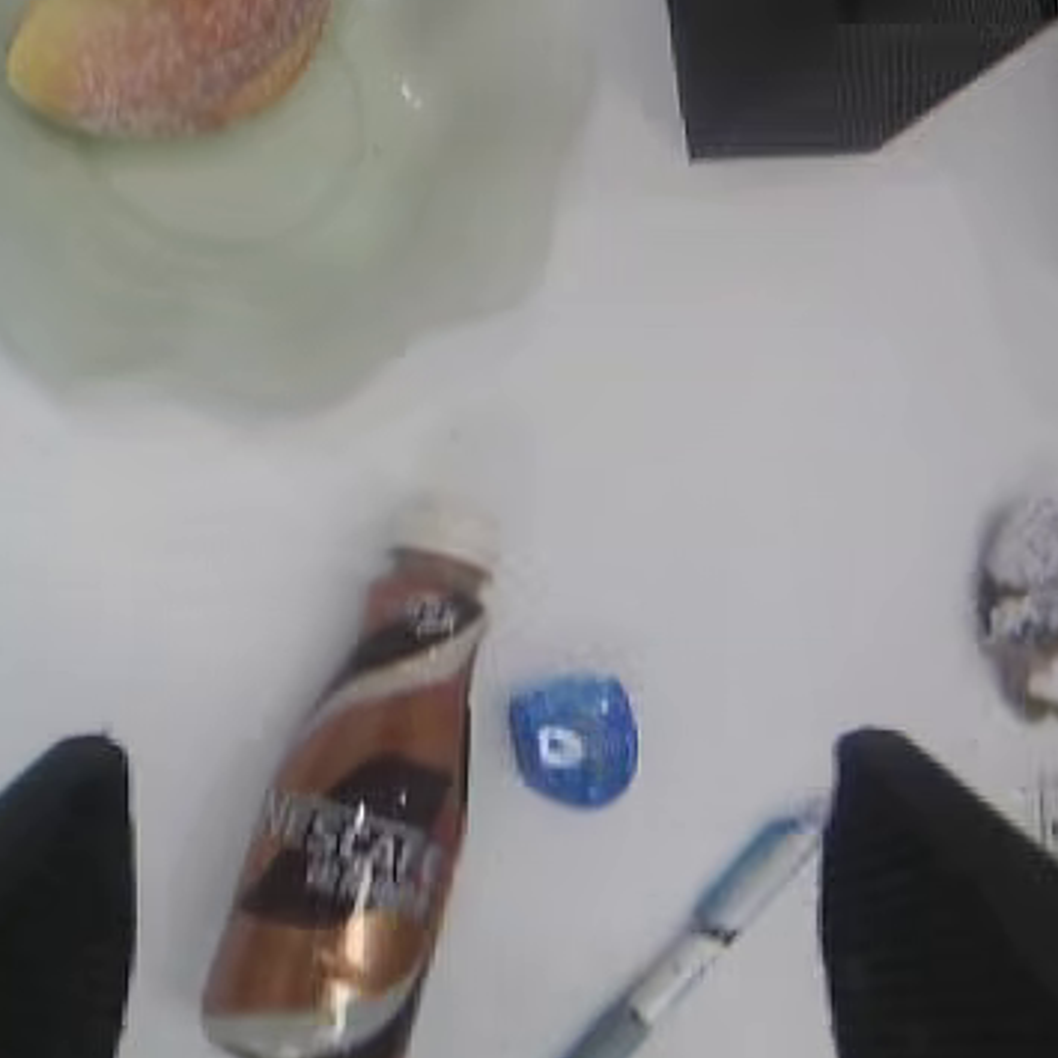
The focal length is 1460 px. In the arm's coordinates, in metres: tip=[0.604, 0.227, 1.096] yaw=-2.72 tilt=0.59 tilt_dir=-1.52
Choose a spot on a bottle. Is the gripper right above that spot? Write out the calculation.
Bottle: at (317, 976)
Spot straight below the gripper: (205, 743)
Error right in the picture ≈ 0.027 m
Error up in the picture ≈ -0.057 m
Picture right, in the arm's axes = (cos(yaw), sin(yaw)) = (cos(-2.72), sin(-2.72)) = (-0.912, -0.409)
Picture up, in the arm's axes = (-sin(yaw), cos(yaw)) = (0.409, -0.912)
Move = error right · picture right + error up · picture up = 0.027 · (-0.912, -0.409) + (-0.057) · (0.409, -0.912) = (-0.048, 0.041) m
Goal = tip + move = (0.604, 0.227) + (-0.048, 0.041) = (0.556, 0.268) m
Distance to move = √((-0.048)² + 0.041²) = 0.063 m
Lined up (within 0.02 m)? 0.063 ≥ 0.02, so no
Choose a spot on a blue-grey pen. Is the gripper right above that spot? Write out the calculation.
Blue-grey pen: at (782, 850)
Spot straight below the gripper: (205, 743)
Error right in the picture ≈ 0.180 m
Error up in the picture ≈ -0.033 m
Picture right, in the arm's axes = (cos(yaw), sin(yaw)) = (cos(-2.72), sin(-2.72)) = (-0.912, -0.409)
Picture up, in the arm's axes = (-sin(yaw), cos(yaw)) = (0.409, -0.912)
Move = error right · picture right + error up · picture up = 0.180 · (-0.912, -0.409) + (-0.033) · (0.409, -0.912) = (-0.178, -0.044) m
Goal = tip + move = (0.604, 0.227) + (-0.178, -0.044) = (0.426, 0.183) m
Distance to move = √((-0.178)² + (-0.044)²) = 0.183 m
Lined up (within 0.02 m)? 0.183 ≥ 0.02, so no
